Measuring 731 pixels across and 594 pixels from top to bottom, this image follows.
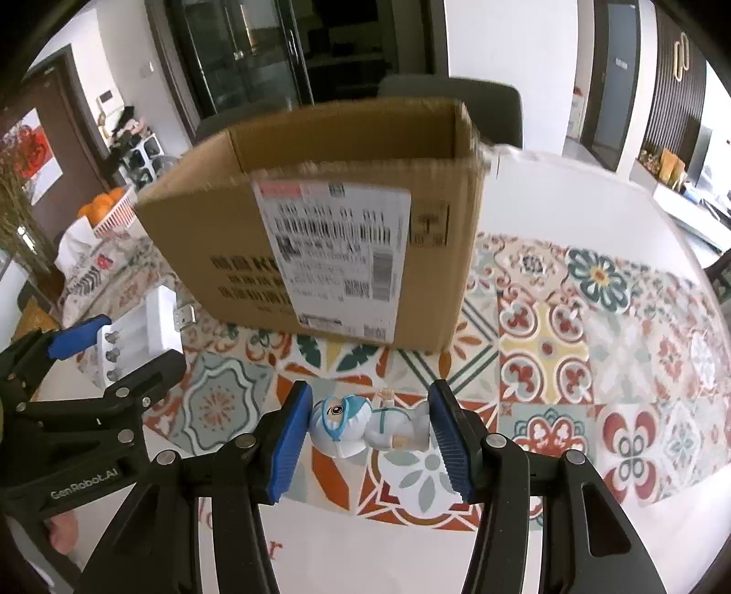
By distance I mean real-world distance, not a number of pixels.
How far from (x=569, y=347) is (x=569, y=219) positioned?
0.697 feet

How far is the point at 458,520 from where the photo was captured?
147 millimetres

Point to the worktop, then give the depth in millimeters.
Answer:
(548, 347), 209 millimeters

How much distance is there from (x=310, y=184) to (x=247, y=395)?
0.183 m

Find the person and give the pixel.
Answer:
(62, 533)

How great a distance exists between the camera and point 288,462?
7.8 cm

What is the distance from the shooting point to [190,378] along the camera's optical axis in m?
0.234

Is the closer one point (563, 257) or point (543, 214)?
point (563, 257)

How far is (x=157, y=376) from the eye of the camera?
0.106 meters

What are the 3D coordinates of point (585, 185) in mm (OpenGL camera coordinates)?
(383, 230, -351)

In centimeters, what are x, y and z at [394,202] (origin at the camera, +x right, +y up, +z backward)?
(1.0, 4.8, -11.4)

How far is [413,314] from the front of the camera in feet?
0.586

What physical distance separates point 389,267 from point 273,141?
201mm

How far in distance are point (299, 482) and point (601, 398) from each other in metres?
0.255

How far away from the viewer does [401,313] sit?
0.180m

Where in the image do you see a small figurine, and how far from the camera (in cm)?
(366, 427), 10.5 cm

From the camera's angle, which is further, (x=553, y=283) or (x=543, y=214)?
(x=543, y=214)

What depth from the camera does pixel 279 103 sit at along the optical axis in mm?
513

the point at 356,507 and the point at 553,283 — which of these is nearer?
the point at 356,507

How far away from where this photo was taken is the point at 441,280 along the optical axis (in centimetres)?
14.8
